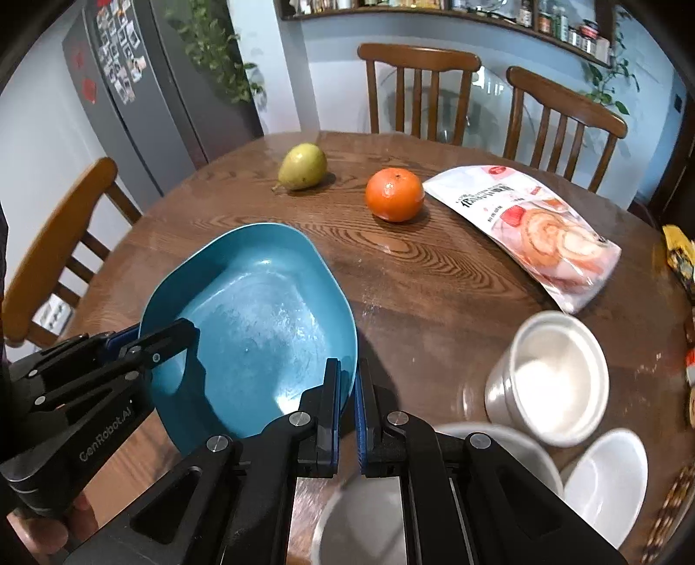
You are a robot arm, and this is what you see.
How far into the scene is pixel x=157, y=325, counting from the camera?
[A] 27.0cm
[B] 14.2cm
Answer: B
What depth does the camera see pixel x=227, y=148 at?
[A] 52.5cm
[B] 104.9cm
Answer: B
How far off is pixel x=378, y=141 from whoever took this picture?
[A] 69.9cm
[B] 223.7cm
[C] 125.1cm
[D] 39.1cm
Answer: D
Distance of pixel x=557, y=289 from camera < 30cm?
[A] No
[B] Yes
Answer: B
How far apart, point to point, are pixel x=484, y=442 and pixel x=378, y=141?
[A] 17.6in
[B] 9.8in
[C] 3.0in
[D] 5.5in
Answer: A
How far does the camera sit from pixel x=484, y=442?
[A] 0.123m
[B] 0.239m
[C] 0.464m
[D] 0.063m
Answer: D
